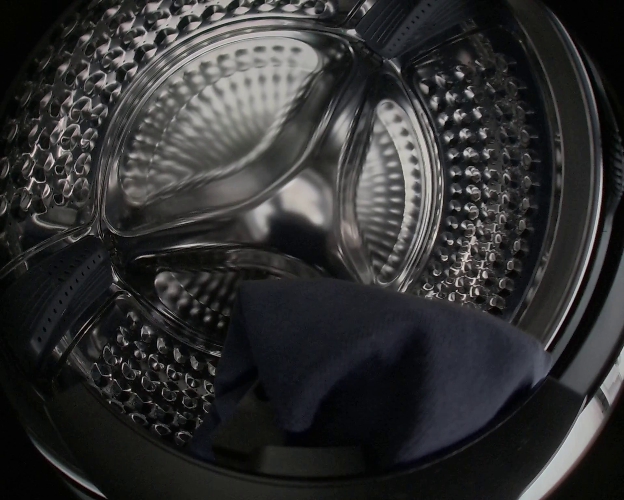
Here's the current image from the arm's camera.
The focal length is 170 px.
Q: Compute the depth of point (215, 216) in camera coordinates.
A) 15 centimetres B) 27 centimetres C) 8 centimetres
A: A)
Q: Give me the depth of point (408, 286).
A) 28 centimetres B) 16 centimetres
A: A)
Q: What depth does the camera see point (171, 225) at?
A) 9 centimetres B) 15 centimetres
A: B)
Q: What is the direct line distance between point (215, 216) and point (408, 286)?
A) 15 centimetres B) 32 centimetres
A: B)
